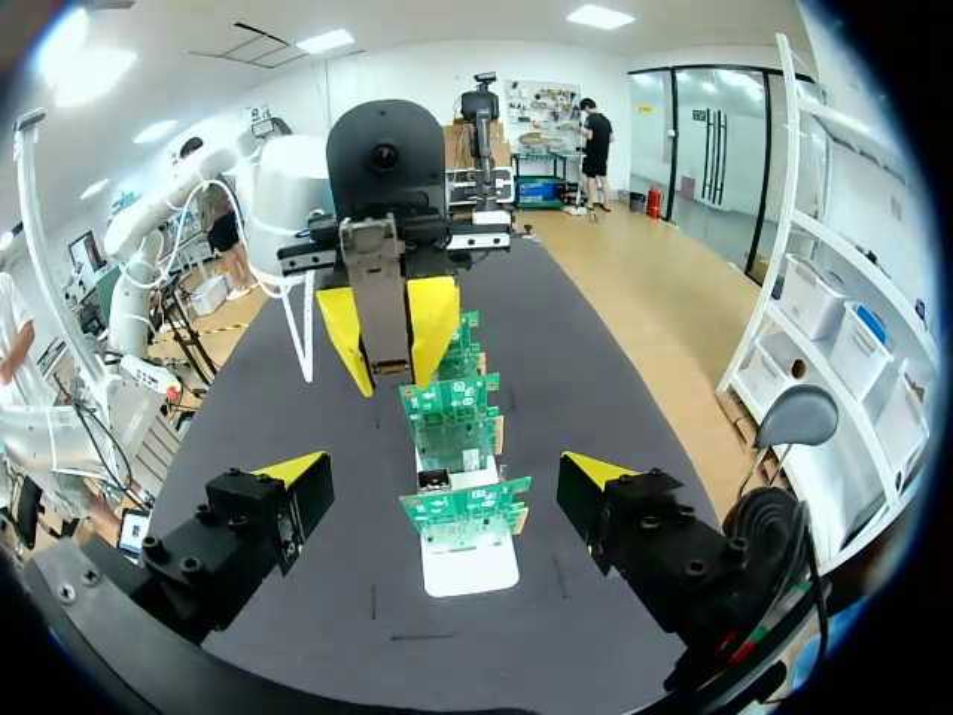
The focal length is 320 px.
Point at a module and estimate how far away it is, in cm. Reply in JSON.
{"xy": [375, 268], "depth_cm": 8.0}
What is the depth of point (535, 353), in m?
0.432
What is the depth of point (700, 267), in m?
2.191
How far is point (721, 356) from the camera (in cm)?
134.9
